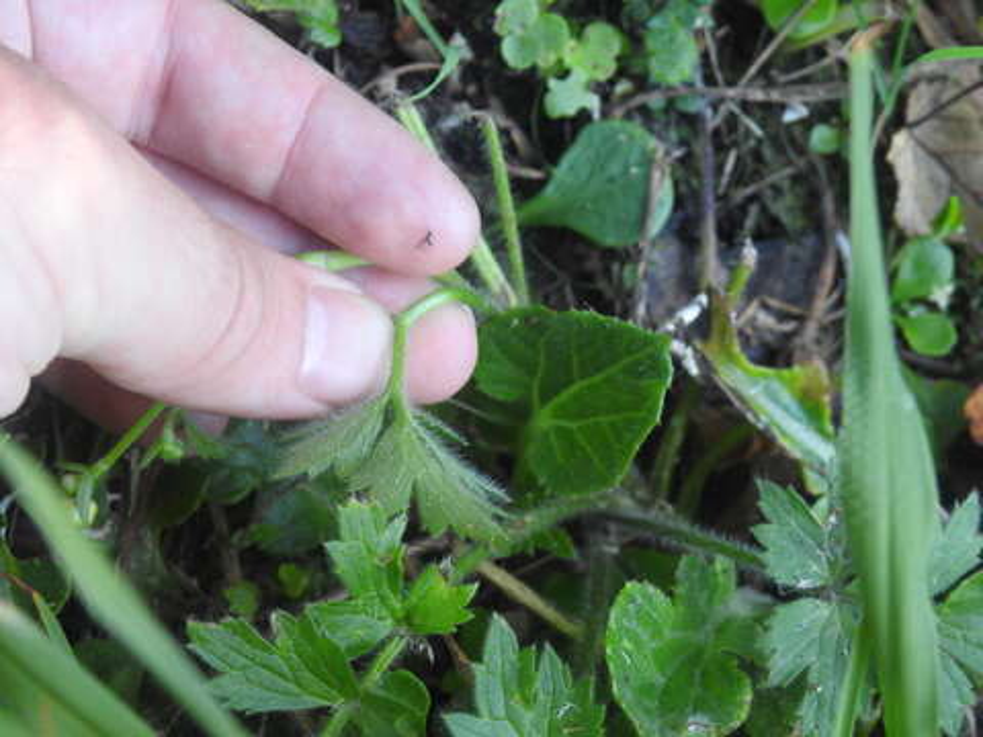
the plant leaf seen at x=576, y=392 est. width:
3.1 centimeters
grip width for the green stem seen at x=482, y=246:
0.3 centimeters
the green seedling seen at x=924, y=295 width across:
1.1 centimeters
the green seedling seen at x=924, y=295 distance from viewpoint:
31.6 centimeters
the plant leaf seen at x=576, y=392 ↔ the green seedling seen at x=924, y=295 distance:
8.4 centimeters
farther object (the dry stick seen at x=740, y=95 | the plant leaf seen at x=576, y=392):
the dry stick
